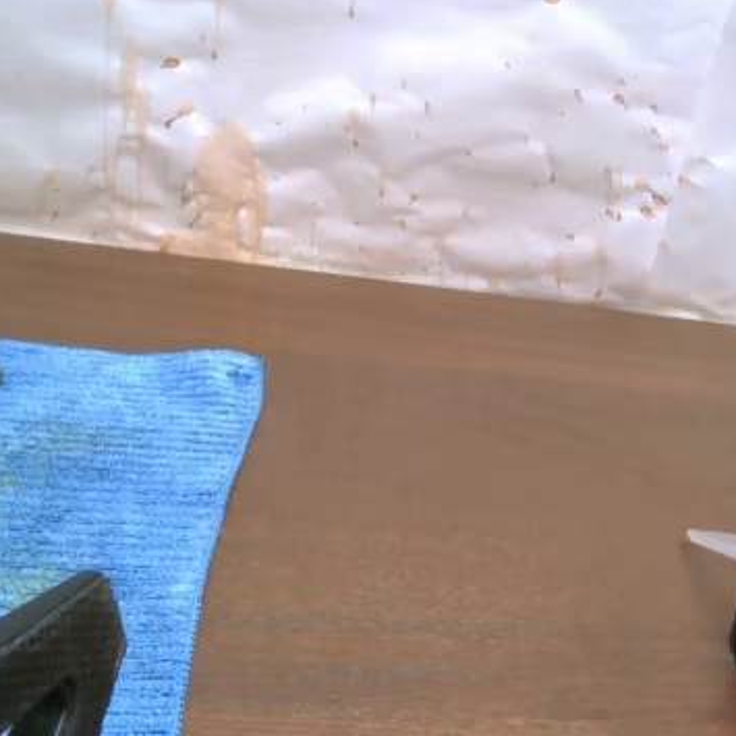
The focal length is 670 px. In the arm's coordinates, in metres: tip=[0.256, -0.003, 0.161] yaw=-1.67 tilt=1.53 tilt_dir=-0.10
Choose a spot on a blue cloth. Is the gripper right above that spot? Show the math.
Blue cloth: pixel (77, 475)
Where the gripper would land: below the image
Offset right in the image: about -0.160 m
Offset up in the image: about 0.192 m
Image right, in the arm's axes = (cos(yaw), sin(yaw)) = (cos(-1.67), sin(-1.67)) = (-0.099, -0.995)
Image up, in the arm's axes = (-sin(yaw), cos(yaw)) = (0.995, -0.099)
Move = offset right * image right + offset up * image up = -0.160 * (-0.099, -0.995) + 0.192 * (0.995, -0.099) = (0.207, 0.140) m
Goal = tip + move = (0.256, -0.003) + (0.207, 0.140) = (0.463, 0.137) m
Distance to move = sqrt(0.207^2 + 0.140^2) = 0.250 m
Lined up (within 0.02 m)? 0.250 >= 0.02, so no
